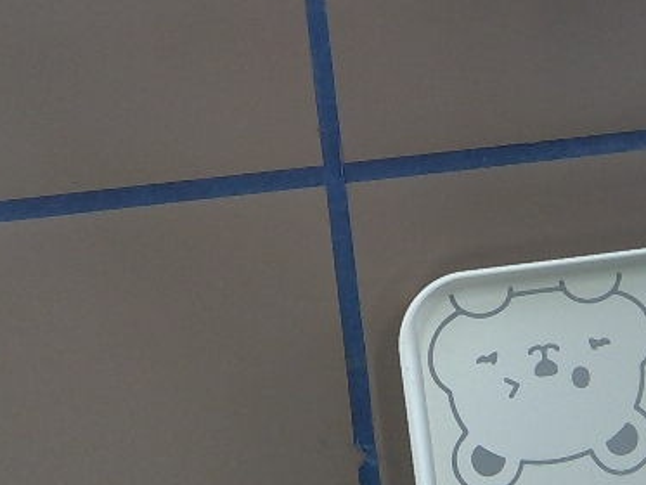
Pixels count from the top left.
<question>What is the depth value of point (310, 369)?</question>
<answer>Approximately 15.4 inches.</answer>
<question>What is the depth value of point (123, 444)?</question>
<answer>Approximately 15.2 inches.</answer>
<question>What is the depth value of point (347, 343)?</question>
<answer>Approximately 15.4 inches.</answer>
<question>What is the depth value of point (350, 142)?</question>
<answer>Approximately 15.3 inches.</answer>
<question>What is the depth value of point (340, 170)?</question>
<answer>Approximately 15.3 inches.</answer>
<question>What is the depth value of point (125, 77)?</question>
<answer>Approximately 15.0 inches.</answer>
